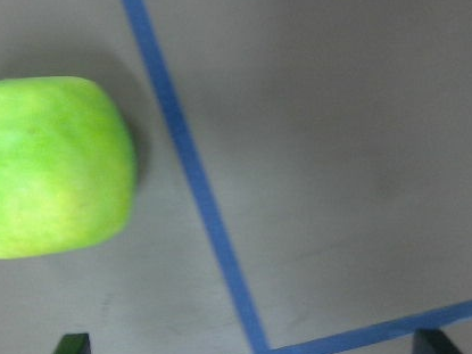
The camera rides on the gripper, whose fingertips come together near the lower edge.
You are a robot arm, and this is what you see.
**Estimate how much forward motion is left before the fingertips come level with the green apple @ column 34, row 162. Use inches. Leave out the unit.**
1.4

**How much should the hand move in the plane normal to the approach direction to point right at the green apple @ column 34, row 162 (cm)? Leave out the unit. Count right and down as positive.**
[-7.6, -5.0]

